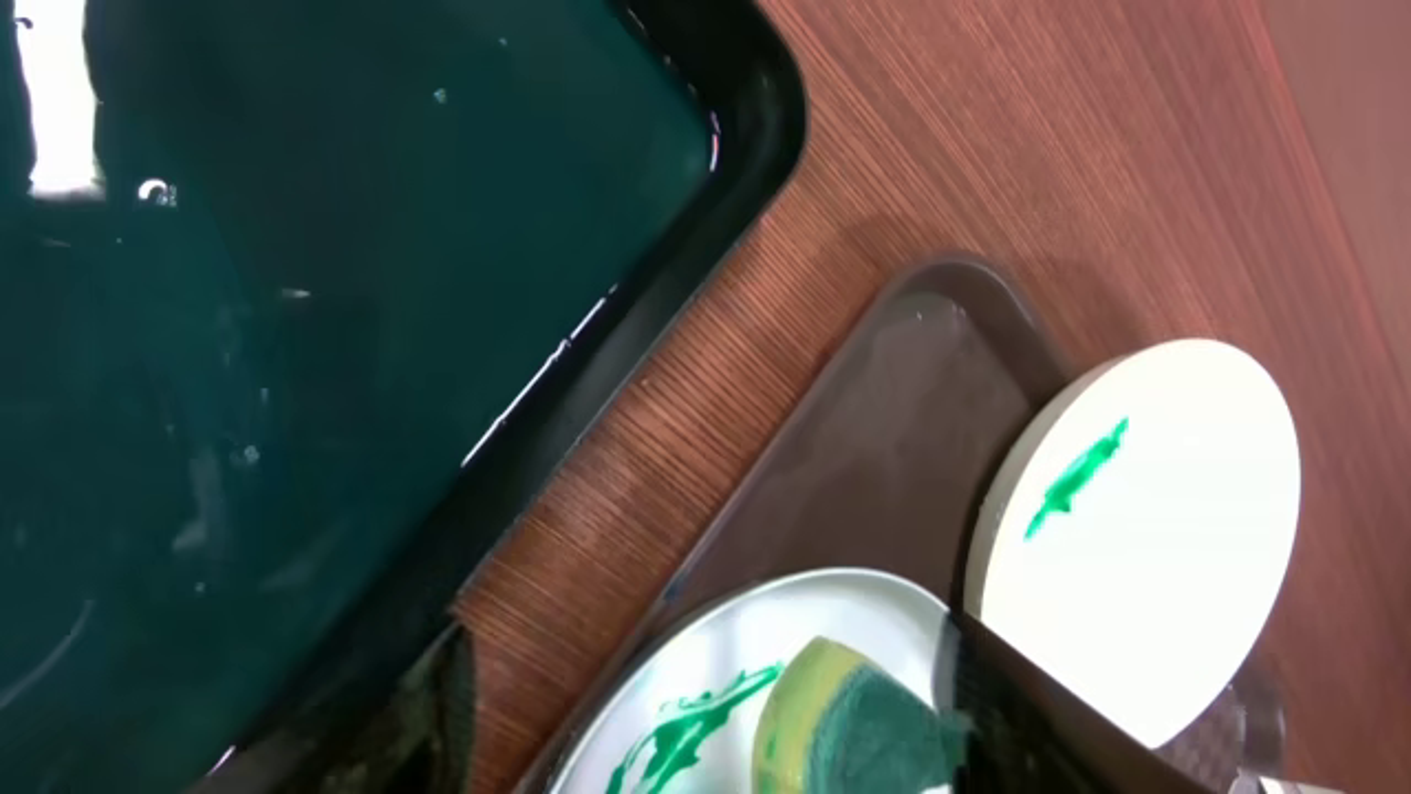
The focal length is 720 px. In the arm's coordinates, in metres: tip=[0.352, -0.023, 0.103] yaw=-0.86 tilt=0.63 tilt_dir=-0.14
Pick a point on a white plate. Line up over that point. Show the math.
White plate: pixel (860, 607)
Spot straight below the gripper: (503, 498)
Error right in the picture ≈ 0.122 m
Error up in the picture ≈ -0.048 m
Picture right, in the arm's axes = (cos(yaw), sin(yaw)) = (cos(-0.86), sin(-0.86)) = (0.652, -0.758)
Picture up, in the arm's axes = (-sin(yaw), cos(yaw)) = (0.758, 0.652)
Move = error right * picture right + error up * picture up = 0.122 * (0.652, -0.758) + (-0.048) * (0.758, 0.652) = (0.043, -0.124) m
Goal = tip + move = (0.352, -0.023) + (0.043, -0.124) = (0.395, -0.147) m
Length of the move = sqrt(0.043^2 + (-0.124)^2) = 0.131 m
Lined up before moving (within 0.02 m)? 0.131 >= 0.02, so no
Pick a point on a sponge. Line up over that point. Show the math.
Sponge: pixel (849, 735)
Spot straight below the gripper: (503, 498)
Error right in the picture ≈ 0.099 m
Error up in the picture ≈ -0.078 m
Picture right, in the arm's axes = (cos(yaw), sin(yaw)) = (cos(-0.86), sin(-0.86)) = (0.652, -0.758)
Picture up, in the arm's axes = (-sin(yaw), cos(yaw)) = (0.758, 0.652)
Move = error right * picture right + error up * picture up = 0.099 * (0.652, -0.758) + (-0.078) * (0.758, 0.652) = (0.005, -0.126) m
Goal = tip + move = (0.352, -0.023) + (0.005, -0.126) = (0.357, -0.149) m
Length of the move = sqrt(0.005^2 + (-0.126)^2) = 0.126 m
Lined up before moving (within 0.02 m)? 0.126 >= 0.02, so no
